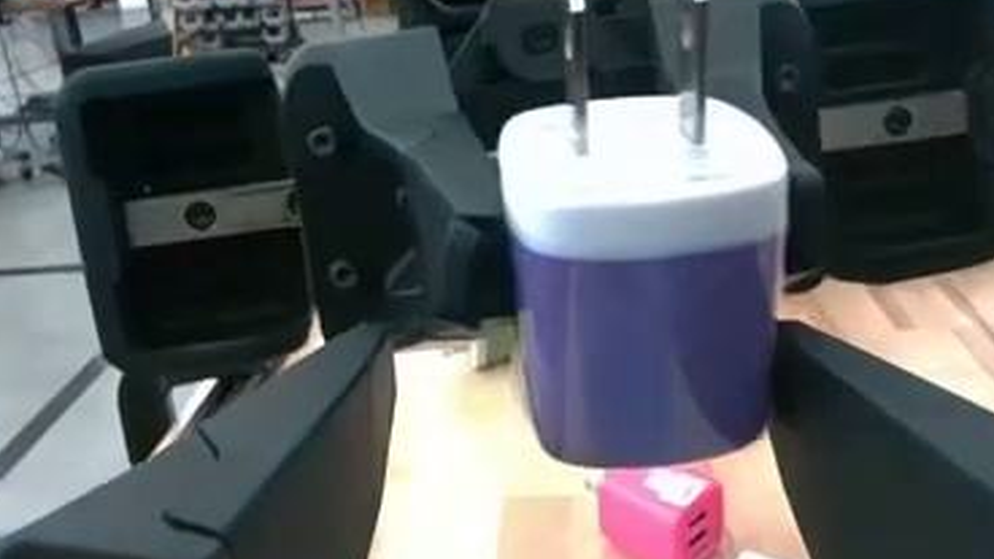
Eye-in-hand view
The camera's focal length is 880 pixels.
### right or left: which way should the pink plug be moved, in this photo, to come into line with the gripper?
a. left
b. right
a

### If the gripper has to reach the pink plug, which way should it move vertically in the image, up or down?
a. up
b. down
b

